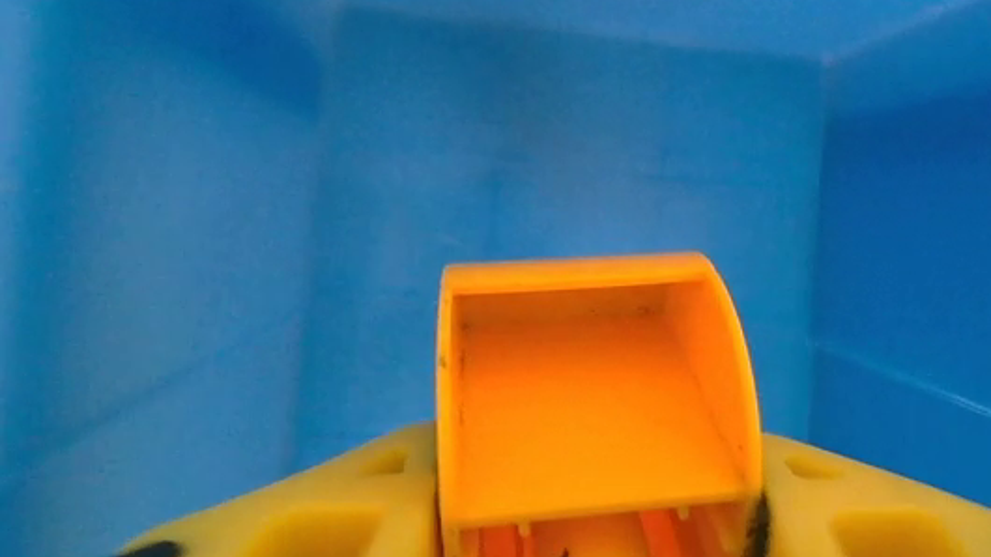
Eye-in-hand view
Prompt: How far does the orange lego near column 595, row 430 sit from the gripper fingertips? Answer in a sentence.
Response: The orange lego near column 595, row 430 sits 15 millimetres from the gripper's fingertips.

